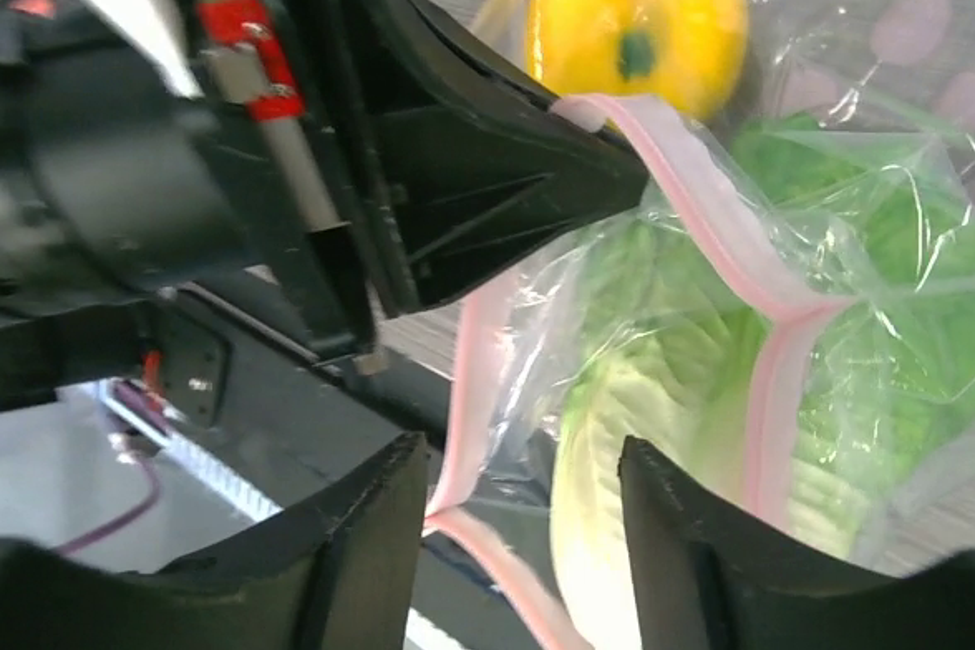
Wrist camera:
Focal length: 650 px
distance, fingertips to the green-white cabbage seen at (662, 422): 1.8 inches
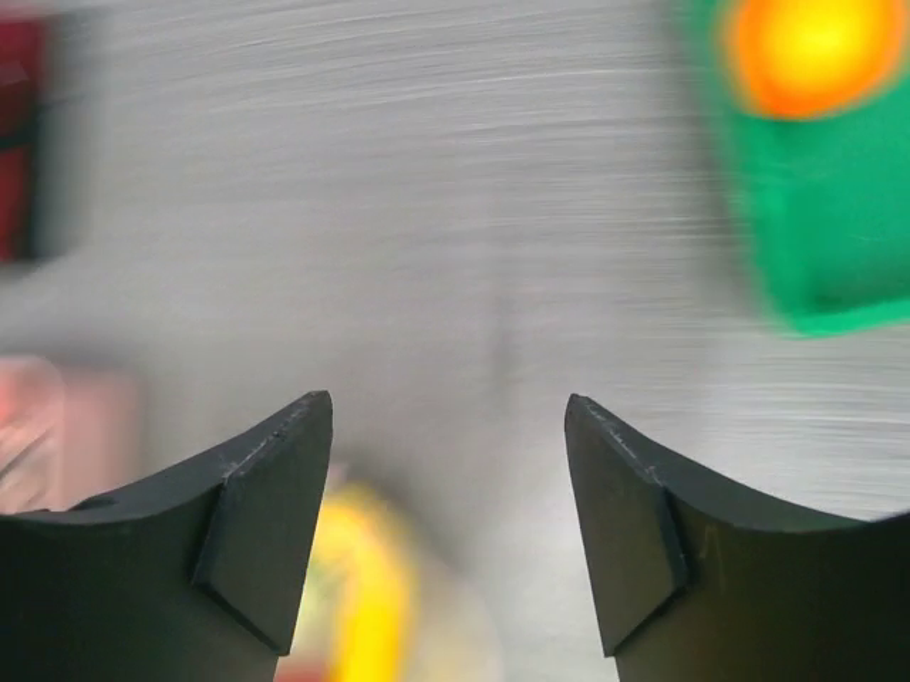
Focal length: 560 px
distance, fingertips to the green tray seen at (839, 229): 11.5 inches
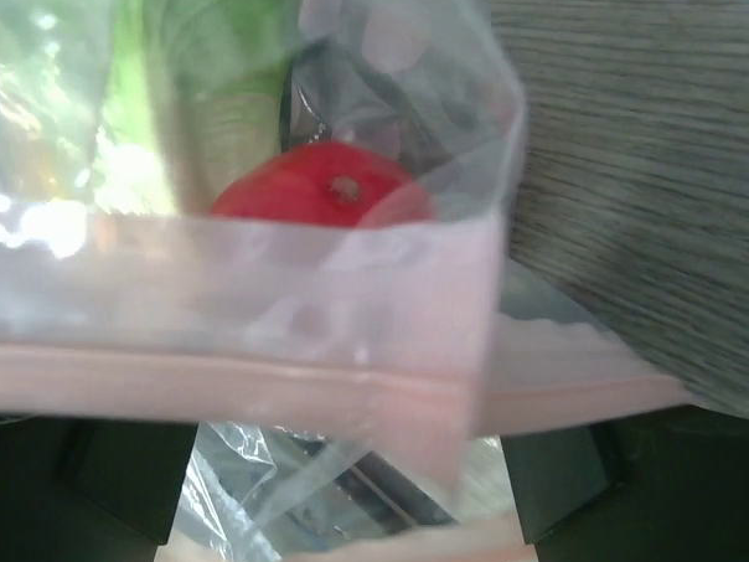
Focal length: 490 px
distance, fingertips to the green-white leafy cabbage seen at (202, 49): 4.2 inches
